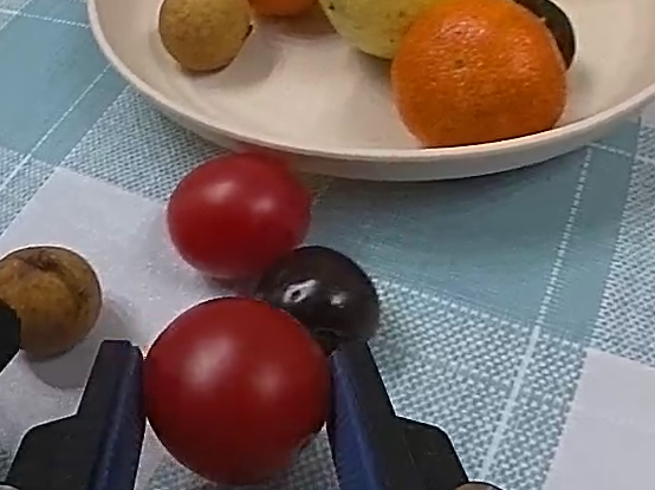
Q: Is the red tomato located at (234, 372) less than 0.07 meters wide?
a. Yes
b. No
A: a. Yes
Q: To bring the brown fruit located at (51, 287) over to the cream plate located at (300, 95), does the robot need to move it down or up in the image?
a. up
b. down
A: a. up
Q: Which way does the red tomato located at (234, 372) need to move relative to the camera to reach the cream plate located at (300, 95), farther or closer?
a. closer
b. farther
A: b. farther
